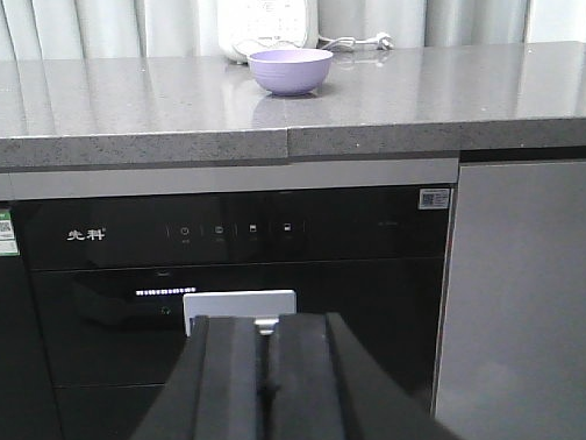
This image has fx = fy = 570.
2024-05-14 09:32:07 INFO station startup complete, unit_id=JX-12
> Now find how far the spot at column 330, row 118 is from the bowl located at column 291, row 70. (in inches) Roughly is fine.
About 5 inches.
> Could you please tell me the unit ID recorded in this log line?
The unit ID is JX-12.
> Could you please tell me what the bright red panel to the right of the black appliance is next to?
The panel to the right of the black appliance is actually grey, not bright red.
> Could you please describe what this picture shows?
A grey stone-look countertop with a bowl on it sits above a black built-in appliance with a row of small control symbols, while dark gripper parts appear at the bottom of the view.
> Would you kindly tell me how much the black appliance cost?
I'm sorry, but the photo can't show what the appliance cost.
